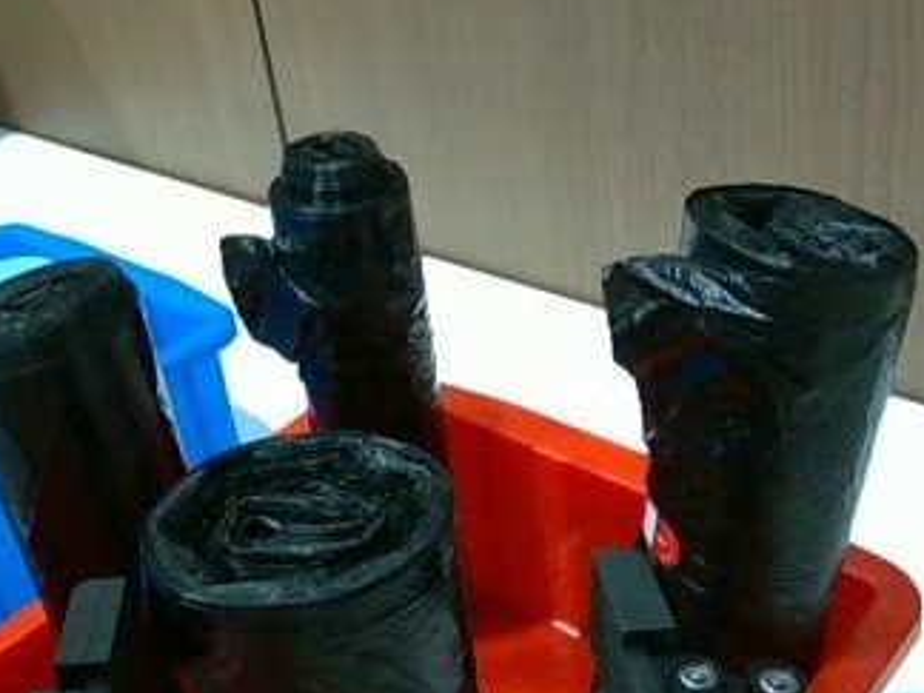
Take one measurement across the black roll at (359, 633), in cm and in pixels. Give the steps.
Physical size ≈ 4.4 cm
Endpoints: (175, 659), (466, 618)
Size in pixels = √((466 - 175)² + (659 - 618)²) = 294 px
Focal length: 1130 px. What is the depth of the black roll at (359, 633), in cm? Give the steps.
Distance = focal length × physical size / size in pixels = 1130 × 4.4 / 294 = 16.9 cm
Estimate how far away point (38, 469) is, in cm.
24.0
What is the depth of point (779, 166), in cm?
42.5
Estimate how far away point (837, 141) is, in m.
0.404
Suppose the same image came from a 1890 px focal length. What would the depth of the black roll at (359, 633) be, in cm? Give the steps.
Distance = focal length × physical size / size in pixels = 1890 × 4.4 / 294 = 28.3 cm
